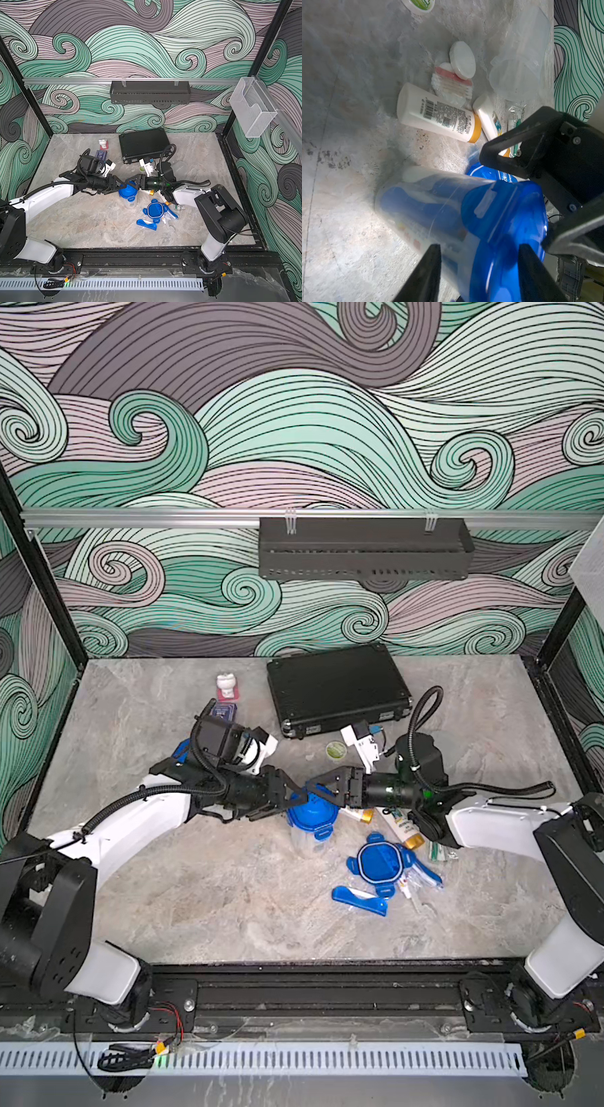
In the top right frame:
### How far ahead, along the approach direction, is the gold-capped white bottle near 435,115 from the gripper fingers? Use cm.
Something like 12.6 cm.

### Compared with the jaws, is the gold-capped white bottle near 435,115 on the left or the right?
For the gold-capped white bottle near 435,115, it's left.

